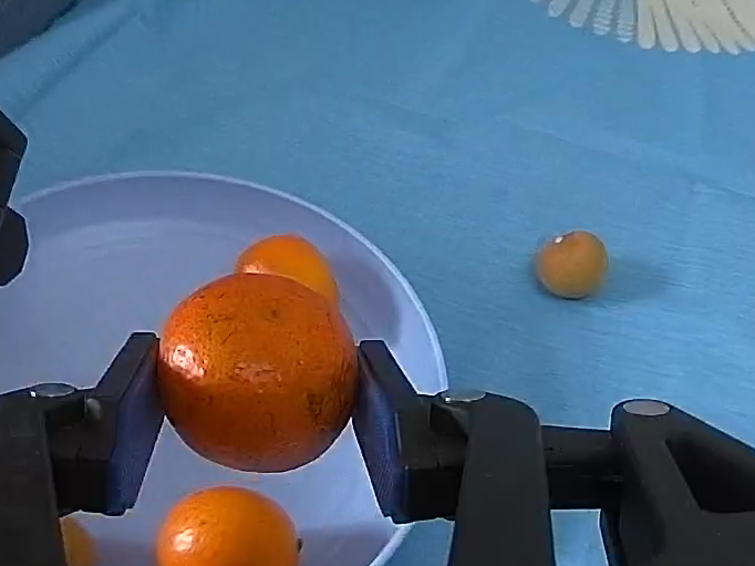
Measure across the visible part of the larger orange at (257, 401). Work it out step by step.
Physical size ≈ 3.1 cm
Endpoints: (257, 273), (257, 473)
Apparent size = 473 − 273 = 200 px
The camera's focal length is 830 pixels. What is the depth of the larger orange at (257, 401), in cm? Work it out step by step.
Distance from the camera = focal length × physical size / apparent size = 830 × 3.1 / 200 = 12.9 cm
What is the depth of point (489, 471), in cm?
7.9
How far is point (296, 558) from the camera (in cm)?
20.6
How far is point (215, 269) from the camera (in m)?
0.305
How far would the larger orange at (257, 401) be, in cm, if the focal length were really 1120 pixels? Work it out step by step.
Distance from the camera = focal length × physical size / apparent size = 1120 × 3.1 / 200 = 17.4 cm
